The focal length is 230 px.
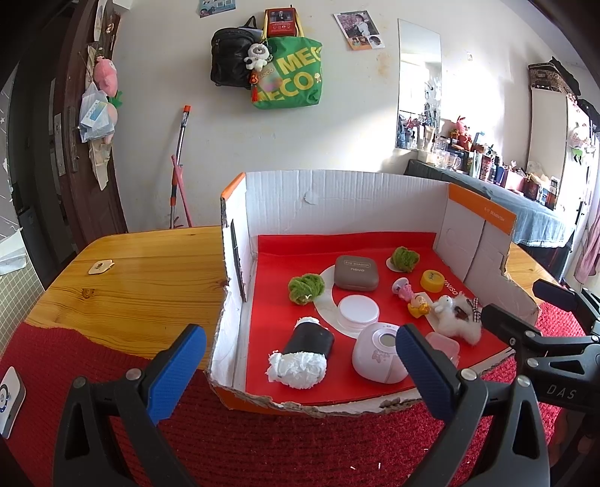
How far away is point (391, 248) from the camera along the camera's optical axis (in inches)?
11.57

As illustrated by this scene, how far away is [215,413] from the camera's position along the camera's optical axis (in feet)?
0.368

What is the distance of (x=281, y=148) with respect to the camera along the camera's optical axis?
3.443 ft

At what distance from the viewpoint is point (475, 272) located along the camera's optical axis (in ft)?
0.692

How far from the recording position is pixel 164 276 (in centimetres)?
23.7

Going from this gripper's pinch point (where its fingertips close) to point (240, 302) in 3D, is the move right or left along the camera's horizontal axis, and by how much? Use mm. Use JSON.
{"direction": "left", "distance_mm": 51}

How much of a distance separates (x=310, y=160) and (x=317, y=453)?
1.172 m

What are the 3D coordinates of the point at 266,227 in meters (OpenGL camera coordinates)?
(-0.040, 0.037, -0.259)

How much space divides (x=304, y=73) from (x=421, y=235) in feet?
2.973

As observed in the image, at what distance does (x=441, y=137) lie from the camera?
102.6cm

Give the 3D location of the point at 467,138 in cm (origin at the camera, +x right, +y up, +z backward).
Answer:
(100.4, 73.0, -98.9)

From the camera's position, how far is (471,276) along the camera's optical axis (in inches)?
8.56

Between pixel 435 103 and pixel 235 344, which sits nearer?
pixel 235 344

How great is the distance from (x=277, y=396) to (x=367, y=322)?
0.311ft

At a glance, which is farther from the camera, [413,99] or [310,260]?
[413,99]

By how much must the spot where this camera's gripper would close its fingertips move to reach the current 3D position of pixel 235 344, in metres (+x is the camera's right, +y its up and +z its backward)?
(-0.047, -0.027, -0.025)

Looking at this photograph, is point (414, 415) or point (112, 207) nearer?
point (414, 415)

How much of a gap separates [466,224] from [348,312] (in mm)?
182

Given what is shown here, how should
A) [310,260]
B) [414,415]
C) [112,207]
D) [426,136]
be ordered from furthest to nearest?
[426,136]
[112,207]
[310,260]
[414,415]

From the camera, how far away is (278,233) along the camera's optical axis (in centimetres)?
26.6

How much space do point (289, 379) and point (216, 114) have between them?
117.5 cm

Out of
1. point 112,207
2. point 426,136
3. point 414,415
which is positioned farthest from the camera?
point 426,136

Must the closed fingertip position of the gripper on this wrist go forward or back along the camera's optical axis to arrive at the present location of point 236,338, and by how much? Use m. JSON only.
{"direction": "forward", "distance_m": 0.031}

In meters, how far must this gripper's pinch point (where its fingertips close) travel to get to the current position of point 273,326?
0.056

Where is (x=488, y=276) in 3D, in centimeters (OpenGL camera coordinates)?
(20.5, -1.8, -19.1)

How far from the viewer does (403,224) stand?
28.3cm

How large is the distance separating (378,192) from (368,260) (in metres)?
0.085
